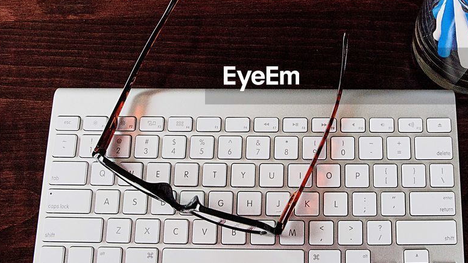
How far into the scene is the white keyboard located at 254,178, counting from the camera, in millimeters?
512 mm
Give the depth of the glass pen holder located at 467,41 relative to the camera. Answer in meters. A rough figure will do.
0.48 m
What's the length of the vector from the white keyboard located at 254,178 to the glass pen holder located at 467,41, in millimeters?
169 mm
